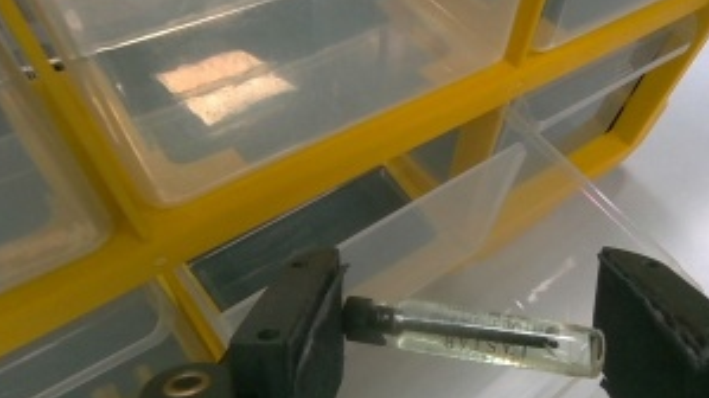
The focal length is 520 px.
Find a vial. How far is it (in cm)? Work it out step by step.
Pixel: (418, 325)
Endpoints: (346, 315), (603, 354)
Span in pixels = √((603 - 346)² + (354 - 315)²) = 260 px
Actual span ≈ 4.4 cm
Distance from the camera = focal length · actual span / span in pixels = 520 · 4.4 / 260 = 8.8 cm
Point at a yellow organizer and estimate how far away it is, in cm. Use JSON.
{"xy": [425, 88], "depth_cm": 15.3}
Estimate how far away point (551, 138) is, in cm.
25.3
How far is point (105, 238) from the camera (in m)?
0.11
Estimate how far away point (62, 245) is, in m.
0.11
